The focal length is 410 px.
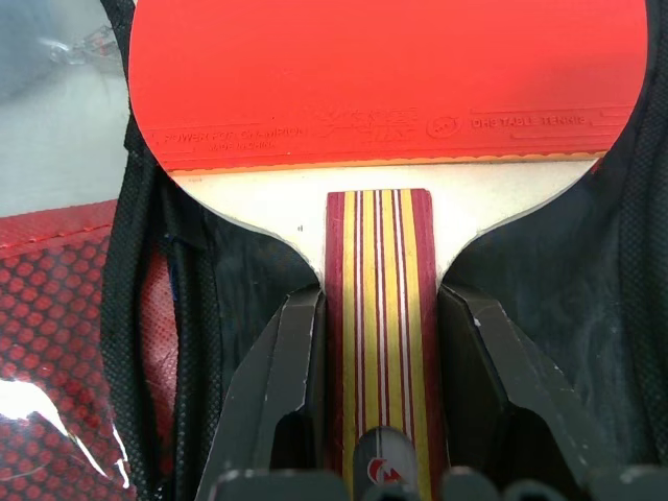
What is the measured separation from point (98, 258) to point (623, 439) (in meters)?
0.14

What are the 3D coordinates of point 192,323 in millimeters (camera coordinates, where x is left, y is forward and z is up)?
(36, 107, -19)

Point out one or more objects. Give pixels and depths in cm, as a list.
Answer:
- open case (542, 260): 11.0 cm

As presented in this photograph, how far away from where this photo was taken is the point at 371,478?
7.7cm

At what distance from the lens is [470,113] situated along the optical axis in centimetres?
10.0

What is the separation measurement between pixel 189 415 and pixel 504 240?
0.09 meters

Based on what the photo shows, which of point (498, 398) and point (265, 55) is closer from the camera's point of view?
point (498, 398)

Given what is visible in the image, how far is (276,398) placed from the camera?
0.199ft

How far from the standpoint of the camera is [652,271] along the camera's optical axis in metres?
0.10

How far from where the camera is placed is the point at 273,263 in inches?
4.49

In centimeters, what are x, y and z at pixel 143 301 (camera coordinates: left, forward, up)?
(5.0, 11.0, -1.4)

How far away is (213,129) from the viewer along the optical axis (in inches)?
4.11

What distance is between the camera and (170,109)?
0.344 ft

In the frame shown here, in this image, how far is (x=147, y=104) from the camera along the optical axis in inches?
4.16

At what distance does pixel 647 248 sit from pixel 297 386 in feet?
0.32

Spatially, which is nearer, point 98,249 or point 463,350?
point 463,350
